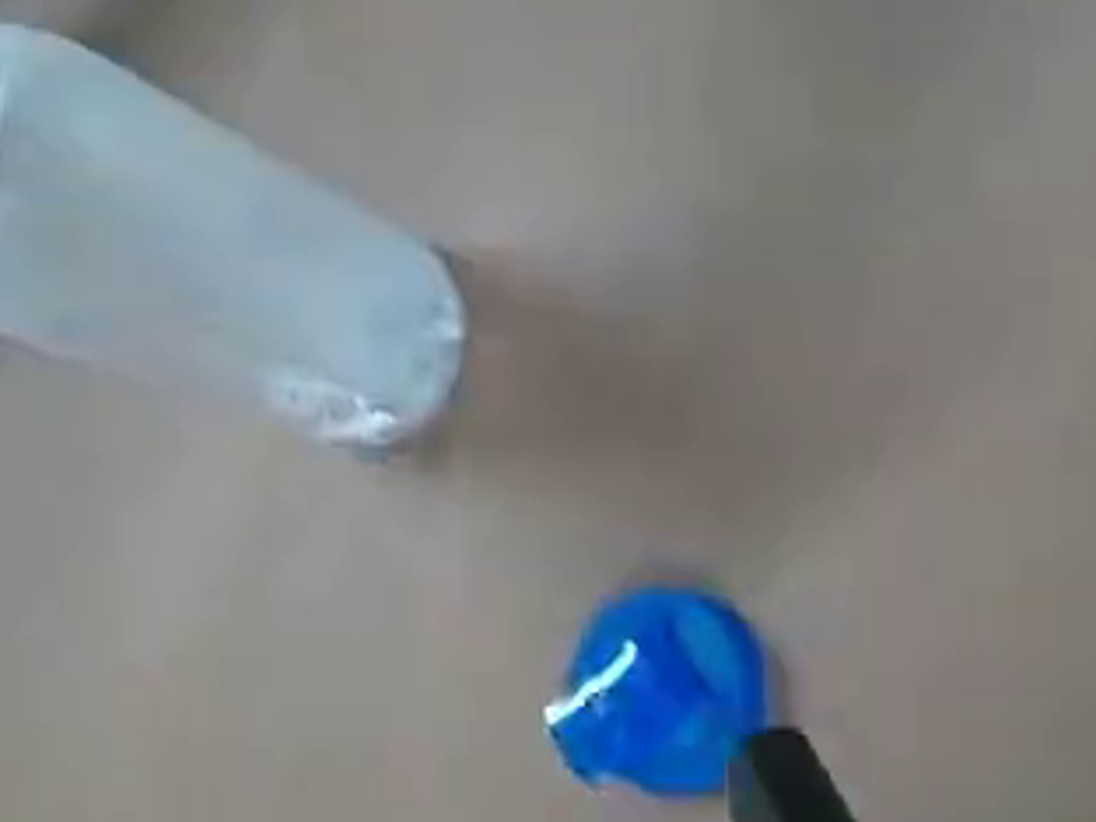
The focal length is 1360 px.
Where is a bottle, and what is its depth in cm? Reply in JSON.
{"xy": [40, 197], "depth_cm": 36.1}
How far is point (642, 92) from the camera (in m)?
0.51
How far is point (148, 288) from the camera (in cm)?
39.7
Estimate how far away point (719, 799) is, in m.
0.42
